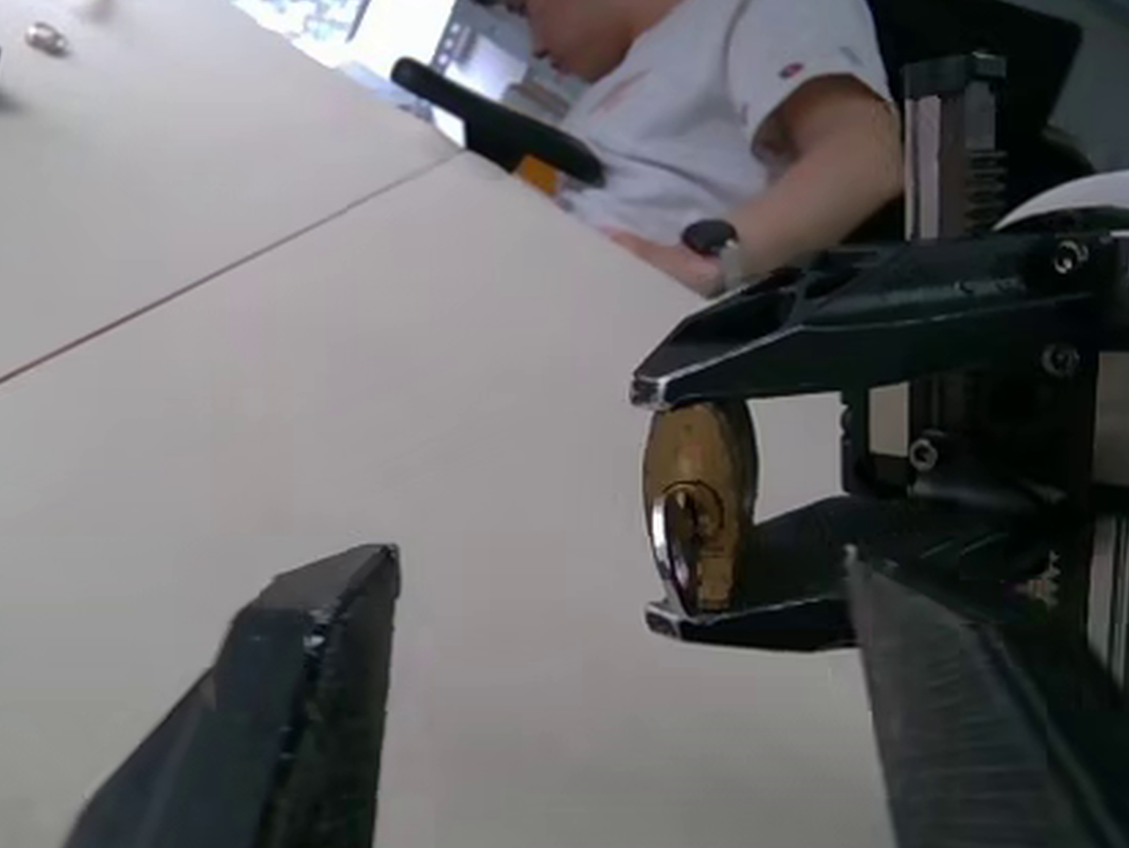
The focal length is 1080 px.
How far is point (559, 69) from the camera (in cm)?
110.6
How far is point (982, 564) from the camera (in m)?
0.153
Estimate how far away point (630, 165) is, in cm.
100.5
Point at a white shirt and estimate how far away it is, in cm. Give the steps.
Pixel: (774, 20)
Opposite edges: (658, 26), (773, 180)
Size in pixels = √((773 − 658)² + (180 − 26)²) = 192 px
Real size ≈ 19.1 cm
Depth = focal length × real size / size in pixels = 1080 × 19.1 / 192 = 107.4 cm
